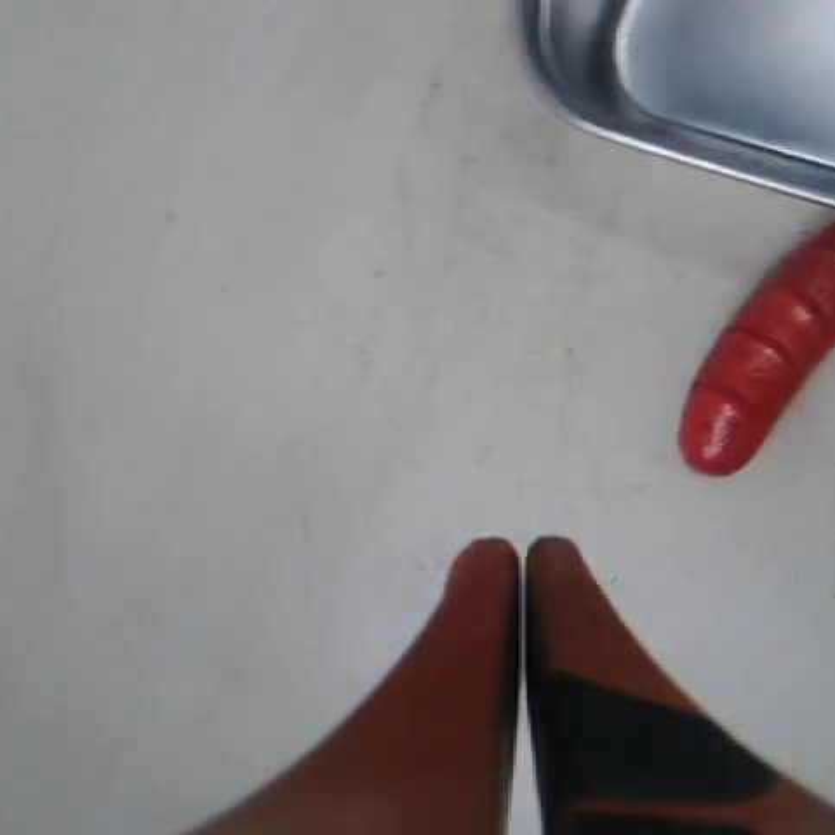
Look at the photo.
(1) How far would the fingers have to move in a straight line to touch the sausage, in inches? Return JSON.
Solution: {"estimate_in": 6.0}
